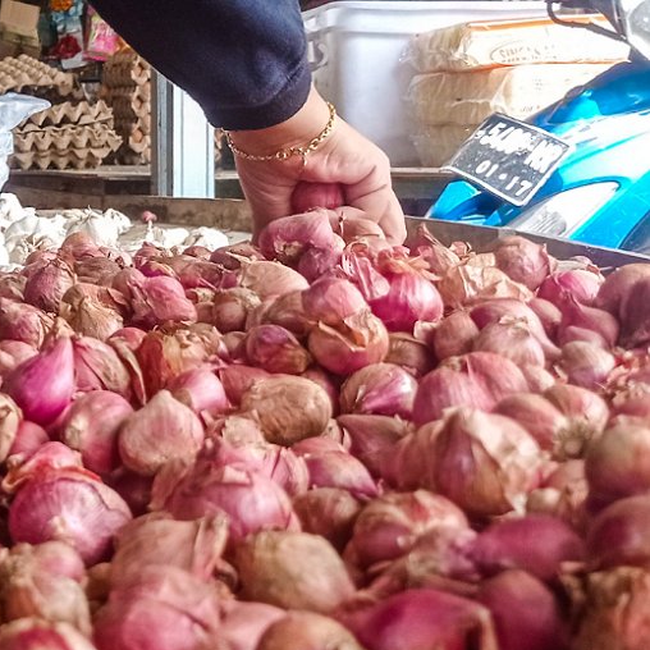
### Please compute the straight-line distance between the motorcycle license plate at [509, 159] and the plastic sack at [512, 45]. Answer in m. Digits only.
0.61

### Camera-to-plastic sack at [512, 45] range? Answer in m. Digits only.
2.98

